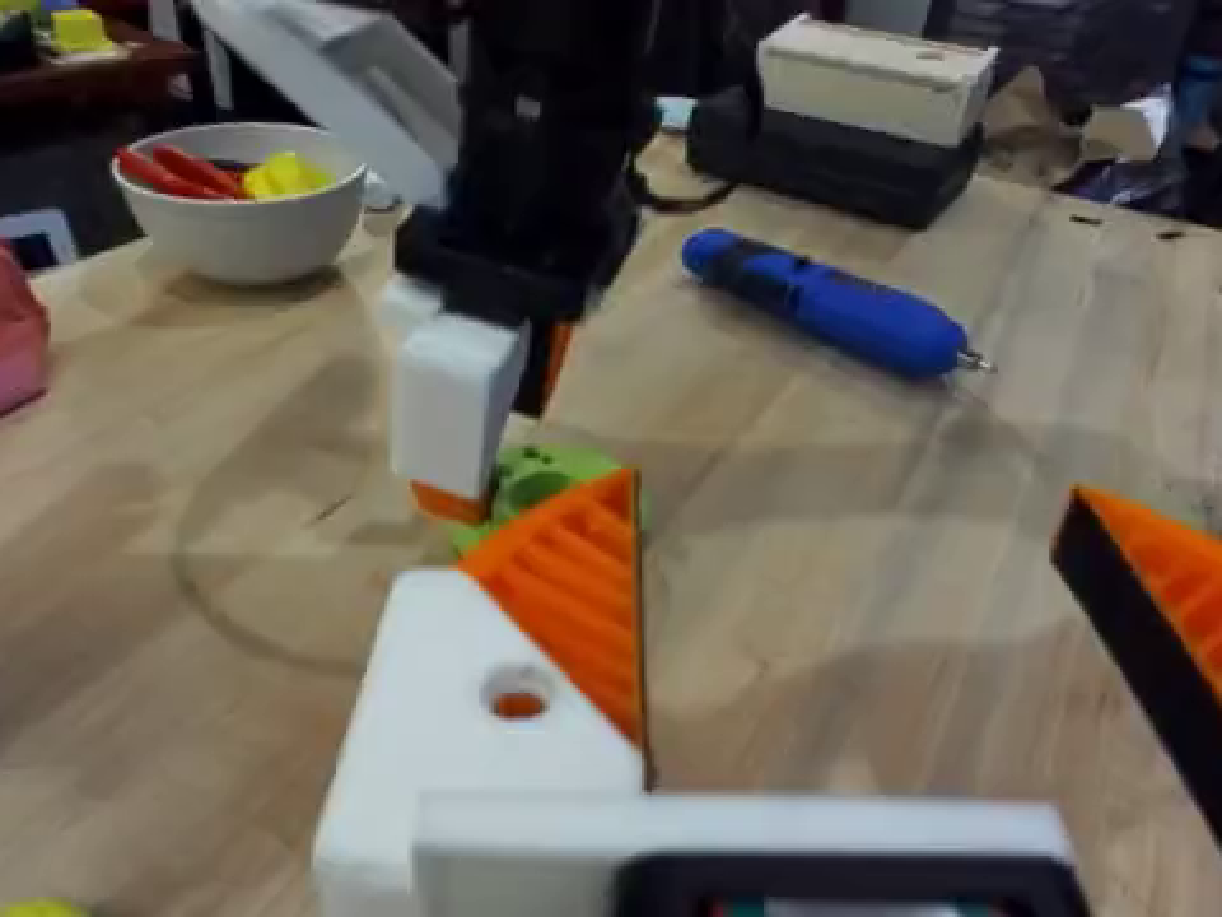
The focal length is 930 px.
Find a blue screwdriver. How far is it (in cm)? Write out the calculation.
Location: (864, 317)
Endpoints: (682, 250), (994, 367)
Size in pixels = √((994 − 682)² + (367 − 250)²) = 333 px
Real size ≈ 22.2 cm
Distance = focal length × real size / size in pixels = 930 × 22.2 / 333 = 62.0 cm
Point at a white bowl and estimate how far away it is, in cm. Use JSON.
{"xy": [248, 243], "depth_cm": 55.7}
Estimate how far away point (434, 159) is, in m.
0.307
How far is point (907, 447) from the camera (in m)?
0.517
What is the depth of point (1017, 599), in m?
0.423
